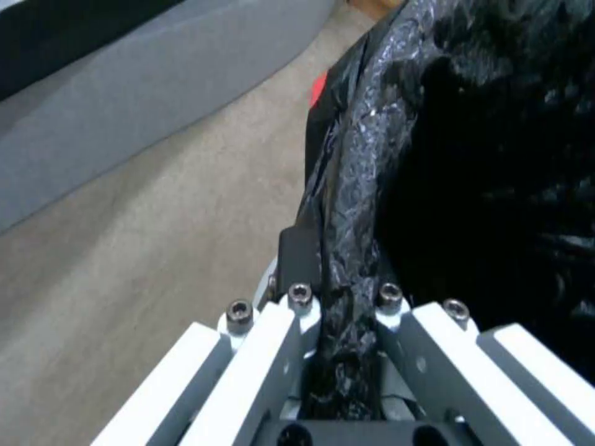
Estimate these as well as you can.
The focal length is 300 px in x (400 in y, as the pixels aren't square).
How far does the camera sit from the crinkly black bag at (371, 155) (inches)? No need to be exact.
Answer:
about 4in
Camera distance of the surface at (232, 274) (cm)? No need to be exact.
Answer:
about 51cm
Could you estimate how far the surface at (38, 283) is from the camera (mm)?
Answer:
about 430mm
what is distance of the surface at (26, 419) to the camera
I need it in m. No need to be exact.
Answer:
about 0.36m
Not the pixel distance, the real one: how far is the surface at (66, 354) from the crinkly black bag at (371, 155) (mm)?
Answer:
about 470mm
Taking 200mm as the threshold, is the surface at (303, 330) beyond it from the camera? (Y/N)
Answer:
N
